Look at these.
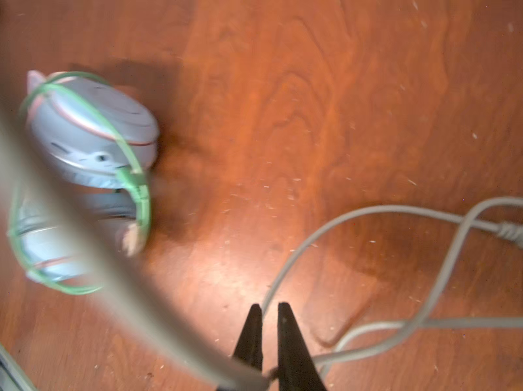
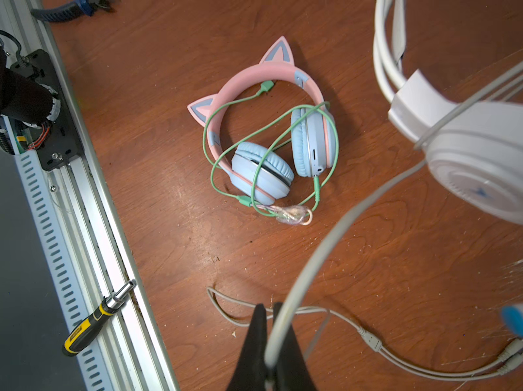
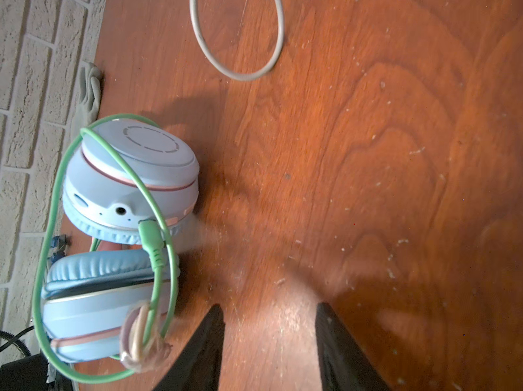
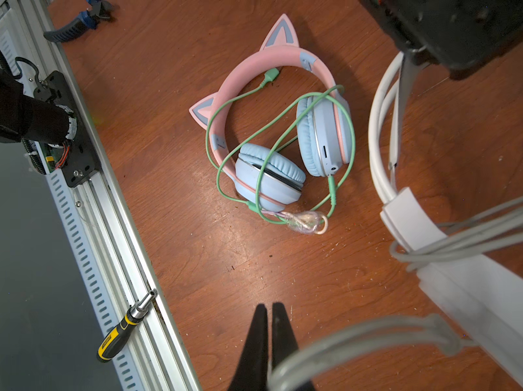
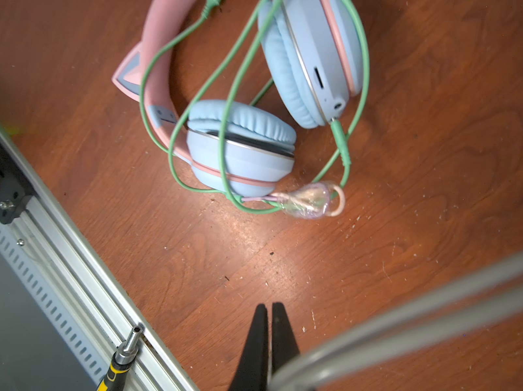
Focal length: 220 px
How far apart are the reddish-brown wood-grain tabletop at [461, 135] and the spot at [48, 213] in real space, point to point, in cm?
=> 47.1
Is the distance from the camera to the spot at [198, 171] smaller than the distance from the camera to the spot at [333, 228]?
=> Yes
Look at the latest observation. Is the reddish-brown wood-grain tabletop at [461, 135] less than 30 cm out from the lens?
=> Yes
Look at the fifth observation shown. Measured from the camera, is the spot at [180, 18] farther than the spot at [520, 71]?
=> Yes
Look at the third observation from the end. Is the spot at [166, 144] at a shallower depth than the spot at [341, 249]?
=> No
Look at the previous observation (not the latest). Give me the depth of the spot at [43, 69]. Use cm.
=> 43.3
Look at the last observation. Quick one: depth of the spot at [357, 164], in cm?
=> 19.3
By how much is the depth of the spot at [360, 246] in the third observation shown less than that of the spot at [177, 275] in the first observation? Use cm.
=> 10.9
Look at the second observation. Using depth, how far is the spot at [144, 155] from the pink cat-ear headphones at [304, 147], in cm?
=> 26.8
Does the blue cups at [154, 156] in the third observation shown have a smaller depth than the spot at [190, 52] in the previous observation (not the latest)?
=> Yes
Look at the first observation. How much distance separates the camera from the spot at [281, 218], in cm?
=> 16.8
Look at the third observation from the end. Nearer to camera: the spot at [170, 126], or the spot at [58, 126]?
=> spot at [170, 126]
